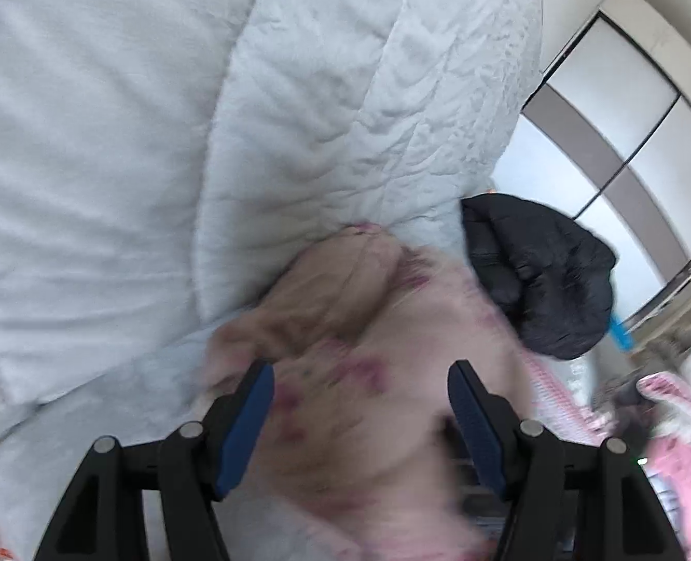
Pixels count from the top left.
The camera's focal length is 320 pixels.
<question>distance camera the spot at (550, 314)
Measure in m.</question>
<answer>0.513 m</answer>
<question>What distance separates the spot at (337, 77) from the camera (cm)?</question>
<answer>17.7 cm</answer>
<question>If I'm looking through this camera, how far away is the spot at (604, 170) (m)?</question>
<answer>1.502 m</answer>
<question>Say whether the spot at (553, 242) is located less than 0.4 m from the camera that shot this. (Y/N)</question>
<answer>N</answer>
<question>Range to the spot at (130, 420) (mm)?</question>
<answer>182 mm</answer>
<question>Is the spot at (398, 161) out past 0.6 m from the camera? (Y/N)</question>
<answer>N</answer>
